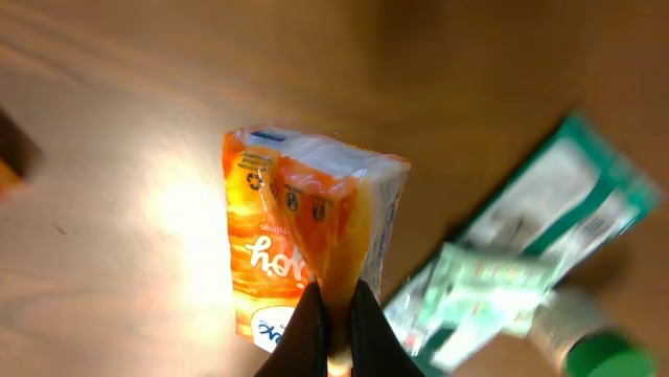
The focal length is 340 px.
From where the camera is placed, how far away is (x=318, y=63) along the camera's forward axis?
24.6 cm

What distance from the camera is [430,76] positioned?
259mm

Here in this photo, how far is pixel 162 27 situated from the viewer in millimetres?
225

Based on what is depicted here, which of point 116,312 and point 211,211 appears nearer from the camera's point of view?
point 211,211

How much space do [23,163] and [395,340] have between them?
308 mm

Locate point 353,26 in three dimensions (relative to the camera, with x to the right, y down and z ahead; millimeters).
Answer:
(16, -113, 239)

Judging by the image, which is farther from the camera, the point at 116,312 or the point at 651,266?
the point at 651,266

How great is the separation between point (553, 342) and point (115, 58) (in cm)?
44.5

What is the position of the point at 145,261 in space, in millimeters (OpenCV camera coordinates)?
(-162, 65, 294)

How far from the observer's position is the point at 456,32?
24.9cm

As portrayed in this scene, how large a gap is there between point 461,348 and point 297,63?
0.333 m

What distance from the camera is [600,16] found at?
0.256m

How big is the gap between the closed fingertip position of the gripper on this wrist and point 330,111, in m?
0.190

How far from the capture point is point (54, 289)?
295mm

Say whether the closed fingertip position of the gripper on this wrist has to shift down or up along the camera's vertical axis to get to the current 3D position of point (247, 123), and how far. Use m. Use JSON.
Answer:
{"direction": "up", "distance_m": 0.083}

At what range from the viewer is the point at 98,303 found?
305mm

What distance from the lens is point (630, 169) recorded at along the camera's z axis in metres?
0.312

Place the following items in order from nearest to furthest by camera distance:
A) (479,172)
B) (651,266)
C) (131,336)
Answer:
(479,172) → (131,336) → (651,266)

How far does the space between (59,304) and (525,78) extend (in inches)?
17.46

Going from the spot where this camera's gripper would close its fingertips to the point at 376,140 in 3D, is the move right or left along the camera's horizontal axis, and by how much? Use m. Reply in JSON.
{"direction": "right", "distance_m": 0.037}

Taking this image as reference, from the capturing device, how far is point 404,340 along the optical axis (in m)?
0.355

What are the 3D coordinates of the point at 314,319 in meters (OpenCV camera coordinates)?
(-0.004, 0.028, 0.071)

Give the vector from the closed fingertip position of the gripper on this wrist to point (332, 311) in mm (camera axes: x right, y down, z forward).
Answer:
(1, -5, -12)

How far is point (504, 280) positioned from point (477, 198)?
81mm

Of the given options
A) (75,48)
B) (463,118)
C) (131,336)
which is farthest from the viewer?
(131,336)

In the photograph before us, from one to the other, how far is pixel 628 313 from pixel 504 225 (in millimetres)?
236

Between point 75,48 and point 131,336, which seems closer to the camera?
point 75,48
